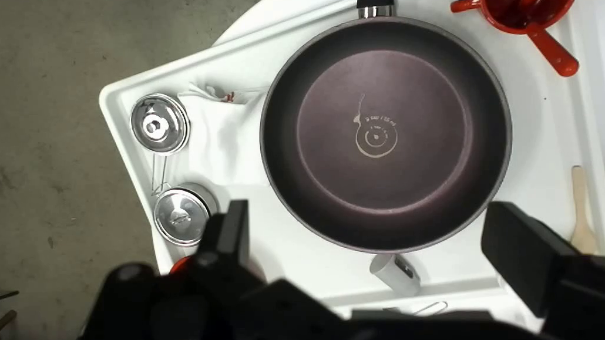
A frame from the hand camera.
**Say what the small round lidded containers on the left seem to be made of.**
Shiny metal, probably stainless steel

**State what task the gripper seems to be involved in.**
It seems to be handling or arranging kitchenware, though the exact task isn't clear.

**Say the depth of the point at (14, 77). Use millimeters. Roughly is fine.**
1637 millimetres.

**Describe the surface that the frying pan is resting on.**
A white tray-like surface with raised edges

